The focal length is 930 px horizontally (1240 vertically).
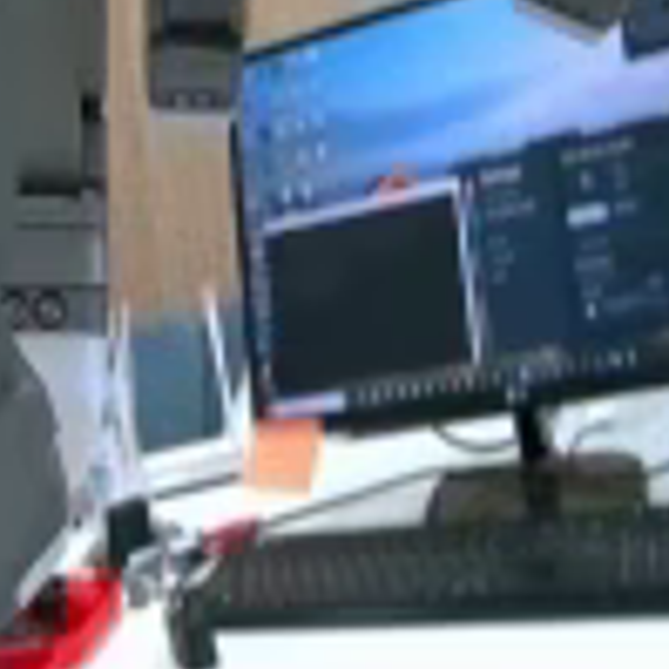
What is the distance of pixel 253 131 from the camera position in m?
1.020

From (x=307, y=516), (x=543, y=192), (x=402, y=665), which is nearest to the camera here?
(x=402, y=665)

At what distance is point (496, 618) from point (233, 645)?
20.8 cm

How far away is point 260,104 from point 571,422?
476 millimetres

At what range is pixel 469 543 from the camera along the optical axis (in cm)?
84.1

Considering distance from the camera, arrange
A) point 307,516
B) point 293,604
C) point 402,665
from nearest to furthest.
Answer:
point 402,665 → point 293,604 → point 307,516

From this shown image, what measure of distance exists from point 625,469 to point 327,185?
0.360m

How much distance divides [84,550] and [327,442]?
0.382 metres

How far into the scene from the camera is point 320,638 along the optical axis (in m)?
0.755

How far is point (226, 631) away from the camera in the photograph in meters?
0.792

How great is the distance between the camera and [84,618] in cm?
80.2

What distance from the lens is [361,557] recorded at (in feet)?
2.834

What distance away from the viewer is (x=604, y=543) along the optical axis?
0.793m

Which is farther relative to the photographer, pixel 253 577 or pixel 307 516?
pixel 307 516

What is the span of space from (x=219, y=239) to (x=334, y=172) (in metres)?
2.001

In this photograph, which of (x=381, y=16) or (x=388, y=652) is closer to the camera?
(x=388, y=652)

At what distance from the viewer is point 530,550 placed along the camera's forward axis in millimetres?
805

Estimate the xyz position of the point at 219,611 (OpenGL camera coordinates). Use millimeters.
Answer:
(-100, -177, -802)

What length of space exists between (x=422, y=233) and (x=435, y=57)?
0.137 m

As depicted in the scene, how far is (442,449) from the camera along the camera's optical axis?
1.169 metres

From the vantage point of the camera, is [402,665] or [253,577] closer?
[402,665]

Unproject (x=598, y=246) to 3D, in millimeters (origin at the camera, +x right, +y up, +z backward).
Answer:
(243, 64, -914)

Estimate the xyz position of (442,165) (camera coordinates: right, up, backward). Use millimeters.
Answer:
(106, 130, -958)
